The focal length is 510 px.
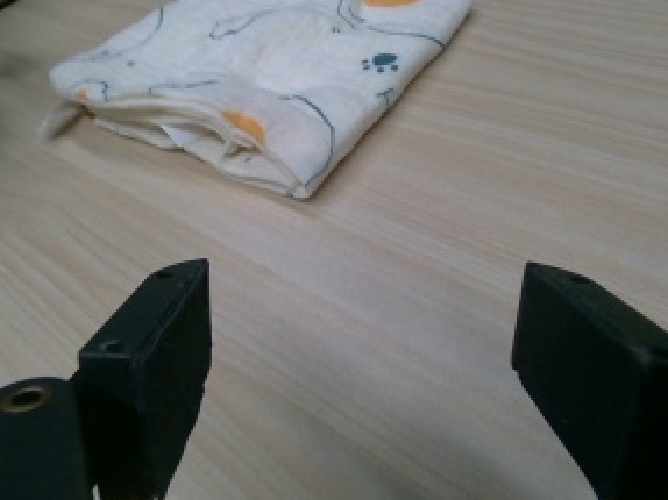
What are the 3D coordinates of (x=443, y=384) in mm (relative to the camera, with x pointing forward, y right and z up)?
(141, 30, -37)

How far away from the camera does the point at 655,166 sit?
0.18m

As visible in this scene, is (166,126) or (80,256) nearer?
(80,256)

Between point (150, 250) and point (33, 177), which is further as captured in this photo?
point (33, 177)

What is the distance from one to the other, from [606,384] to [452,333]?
3.05 inches

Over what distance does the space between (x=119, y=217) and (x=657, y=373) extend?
0.19 meters

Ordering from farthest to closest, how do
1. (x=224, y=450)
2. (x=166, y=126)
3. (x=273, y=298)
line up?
(x=166, y=126) → (x=273, y=298) → (x=224, y=450)

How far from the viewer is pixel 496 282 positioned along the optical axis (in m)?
0.16

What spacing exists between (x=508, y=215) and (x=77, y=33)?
0.28 m

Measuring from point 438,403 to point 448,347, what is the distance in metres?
0.02

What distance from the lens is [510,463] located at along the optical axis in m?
0.13

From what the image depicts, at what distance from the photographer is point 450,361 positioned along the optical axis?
0.14 m

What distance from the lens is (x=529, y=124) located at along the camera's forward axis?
19.9cm

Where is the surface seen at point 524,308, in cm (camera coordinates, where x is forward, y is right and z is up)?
(9.5, 3.5, -1.1)

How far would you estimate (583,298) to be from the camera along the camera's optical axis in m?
0.08

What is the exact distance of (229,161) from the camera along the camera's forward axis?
7.95 inches

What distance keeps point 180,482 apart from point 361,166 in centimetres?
12.6

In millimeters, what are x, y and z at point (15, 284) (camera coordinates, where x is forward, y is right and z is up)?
(186, -121, -13)

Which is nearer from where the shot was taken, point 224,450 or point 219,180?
point 224,450

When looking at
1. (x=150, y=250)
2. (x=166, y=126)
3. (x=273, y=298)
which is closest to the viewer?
(x=273, y=298)

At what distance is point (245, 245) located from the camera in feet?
0.60

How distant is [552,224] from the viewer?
0.555 feet

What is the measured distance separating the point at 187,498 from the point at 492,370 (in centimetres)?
8.9
